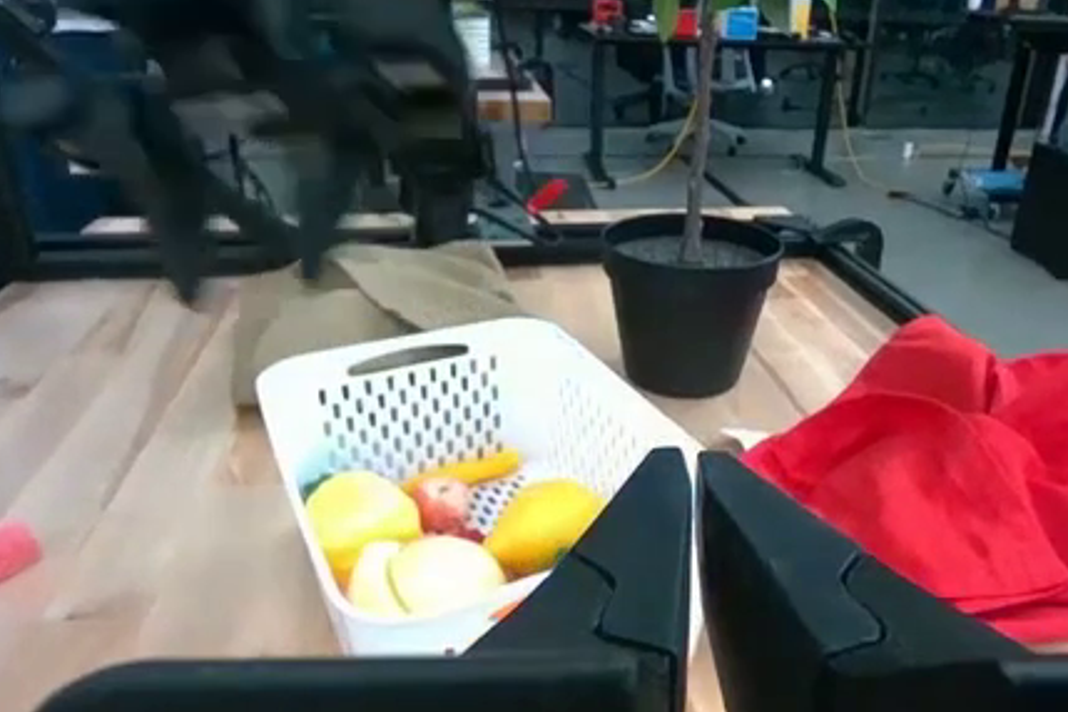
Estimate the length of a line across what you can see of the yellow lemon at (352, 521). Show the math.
Physical size ≈ 4.0 cm
Edges: (318, 544), (399, 490)
Apparent size = √((399 − 318)² + (544 − 490)²) = 97 px
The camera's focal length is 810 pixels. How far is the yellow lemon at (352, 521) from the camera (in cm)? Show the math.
Depth = focal length × physical size ÷ apparent size = 810 × 4.0 ÷ 97 = 33.4 cm
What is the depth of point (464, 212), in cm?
77.6
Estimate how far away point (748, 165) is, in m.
4.976
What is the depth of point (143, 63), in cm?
29.6
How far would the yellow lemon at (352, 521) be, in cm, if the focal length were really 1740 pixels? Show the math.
Depth = focal length × physical size ÷ apparent size = 1740 × 4.0 ÷ 97 = 71.8 cm
